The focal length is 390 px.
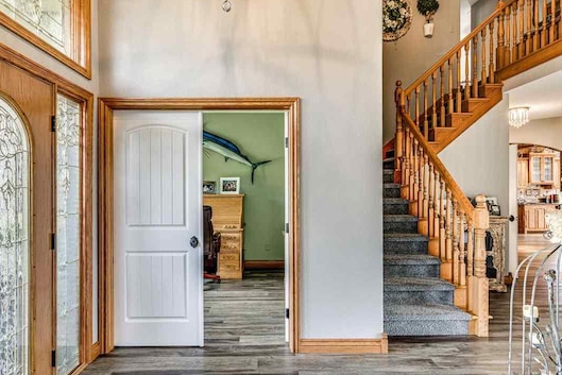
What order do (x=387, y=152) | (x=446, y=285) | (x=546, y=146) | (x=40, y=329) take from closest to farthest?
(x=40, y=329) → (x=446, y=285) → (x=387, y=152) → (x=546, y=146)

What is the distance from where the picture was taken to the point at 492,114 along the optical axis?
18.7 feet

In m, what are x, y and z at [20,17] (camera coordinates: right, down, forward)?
(-1.57, -1.02, 2.39)

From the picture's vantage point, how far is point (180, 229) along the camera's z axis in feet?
11.0

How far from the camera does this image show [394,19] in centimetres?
700

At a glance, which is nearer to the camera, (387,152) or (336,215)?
(336,215)

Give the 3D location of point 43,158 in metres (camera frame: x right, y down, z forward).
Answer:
(-1.52, -0.18, 2.50)

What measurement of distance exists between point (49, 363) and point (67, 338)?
0.96 ft

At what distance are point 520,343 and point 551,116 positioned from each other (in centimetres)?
587

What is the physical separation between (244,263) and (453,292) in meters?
3.84

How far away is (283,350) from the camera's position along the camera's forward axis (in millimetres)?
3293

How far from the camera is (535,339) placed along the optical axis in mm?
1379

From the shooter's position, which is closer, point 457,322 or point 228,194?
point 457,322

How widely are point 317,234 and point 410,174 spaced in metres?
2.18

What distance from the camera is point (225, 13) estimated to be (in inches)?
128

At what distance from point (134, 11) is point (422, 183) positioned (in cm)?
345

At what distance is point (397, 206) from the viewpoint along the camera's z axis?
4950mm

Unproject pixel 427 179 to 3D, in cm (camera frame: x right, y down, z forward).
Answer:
(166, -9, 446)

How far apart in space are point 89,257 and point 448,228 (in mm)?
3411

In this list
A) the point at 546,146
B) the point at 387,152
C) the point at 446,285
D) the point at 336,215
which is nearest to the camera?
the point at 336,215

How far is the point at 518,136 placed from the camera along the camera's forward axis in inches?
321

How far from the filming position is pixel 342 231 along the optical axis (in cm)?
324
